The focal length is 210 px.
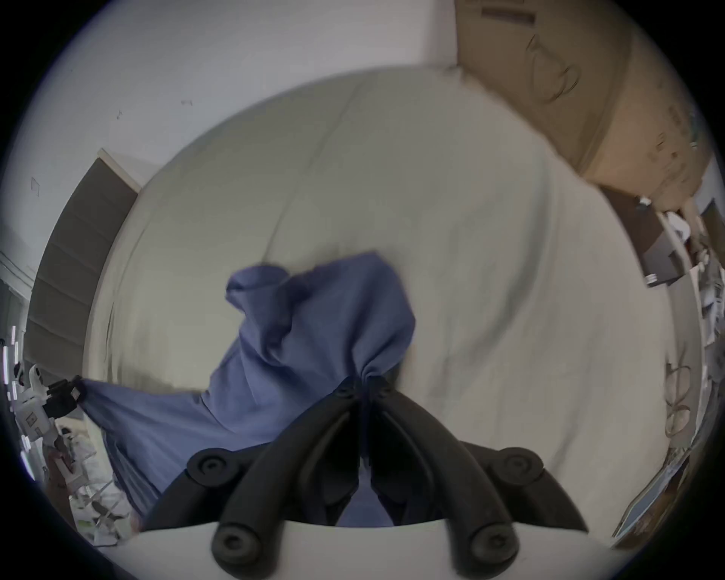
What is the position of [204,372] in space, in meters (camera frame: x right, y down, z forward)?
(-0.156, 0.081, 0.164)

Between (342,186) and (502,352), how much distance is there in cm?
21.5

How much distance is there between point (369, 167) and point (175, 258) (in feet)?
1.001

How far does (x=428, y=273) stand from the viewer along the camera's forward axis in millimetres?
160

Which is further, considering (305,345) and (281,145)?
(281,145)

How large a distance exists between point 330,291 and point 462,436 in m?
0.145

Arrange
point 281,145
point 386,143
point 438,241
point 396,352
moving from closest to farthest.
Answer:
point 396,352
point 438,241
point 386,143
point 281,145

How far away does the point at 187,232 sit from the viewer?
0.845 feet

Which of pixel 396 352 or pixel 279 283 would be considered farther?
pixel 279 283

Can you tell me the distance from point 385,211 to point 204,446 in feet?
0.991

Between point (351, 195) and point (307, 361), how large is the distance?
6.34 inches

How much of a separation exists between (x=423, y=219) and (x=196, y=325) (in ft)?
0.837

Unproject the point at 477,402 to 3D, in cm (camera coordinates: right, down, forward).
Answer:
(7.8, 7.7, 12.1)

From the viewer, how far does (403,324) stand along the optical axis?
0.147 metres

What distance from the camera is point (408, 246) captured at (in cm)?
17.1

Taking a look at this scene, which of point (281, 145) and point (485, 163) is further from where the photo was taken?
point (281, 145)

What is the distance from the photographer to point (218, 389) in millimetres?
152

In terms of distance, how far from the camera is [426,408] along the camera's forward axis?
0.127 metres

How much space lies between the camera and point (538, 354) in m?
0.121

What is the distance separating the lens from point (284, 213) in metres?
0.214

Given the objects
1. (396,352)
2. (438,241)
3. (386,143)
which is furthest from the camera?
(386,143)

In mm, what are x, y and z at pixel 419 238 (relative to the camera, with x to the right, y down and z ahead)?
(48, -43, 172)

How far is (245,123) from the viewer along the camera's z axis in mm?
414
